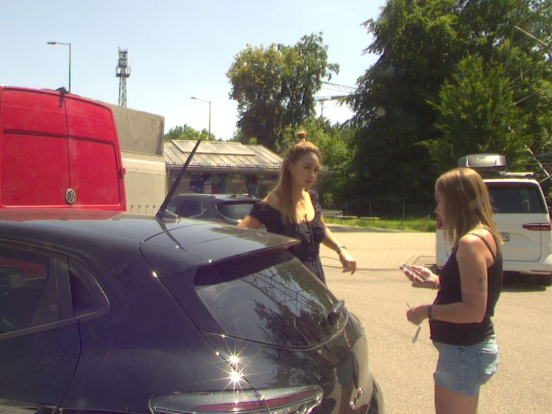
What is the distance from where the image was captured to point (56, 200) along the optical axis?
5.07 meters

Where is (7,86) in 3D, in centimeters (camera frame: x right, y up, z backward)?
(-236, 103, -472)

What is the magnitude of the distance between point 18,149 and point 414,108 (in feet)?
169

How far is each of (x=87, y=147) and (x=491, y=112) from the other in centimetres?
3215

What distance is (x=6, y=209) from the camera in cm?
460

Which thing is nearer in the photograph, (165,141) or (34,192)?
(34,192)

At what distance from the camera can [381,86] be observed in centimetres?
5128

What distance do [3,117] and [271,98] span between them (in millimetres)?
61810

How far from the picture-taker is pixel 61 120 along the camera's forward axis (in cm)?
517

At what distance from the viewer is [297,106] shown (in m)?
63.3

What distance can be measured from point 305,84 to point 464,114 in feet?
108

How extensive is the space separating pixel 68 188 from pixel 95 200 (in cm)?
38

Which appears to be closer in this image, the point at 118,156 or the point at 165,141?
the point at 118,156

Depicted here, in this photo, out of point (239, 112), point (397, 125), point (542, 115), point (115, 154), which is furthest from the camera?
point (239, 112)

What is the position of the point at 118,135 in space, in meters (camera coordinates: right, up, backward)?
(-1.71, 0.75, -6.04)

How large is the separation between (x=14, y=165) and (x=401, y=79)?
5112 cm

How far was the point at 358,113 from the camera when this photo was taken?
5726cm

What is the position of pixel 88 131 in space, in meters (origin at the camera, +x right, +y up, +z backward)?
(-1.87, 0.73, -5.49)

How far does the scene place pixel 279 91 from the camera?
70980mm

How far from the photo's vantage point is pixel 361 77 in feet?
192

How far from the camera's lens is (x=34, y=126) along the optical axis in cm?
489

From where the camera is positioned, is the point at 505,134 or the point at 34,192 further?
the point at 505,134

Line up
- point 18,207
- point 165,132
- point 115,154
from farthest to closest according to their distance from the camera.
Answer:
point 165,132, point 115,154, point 18,207
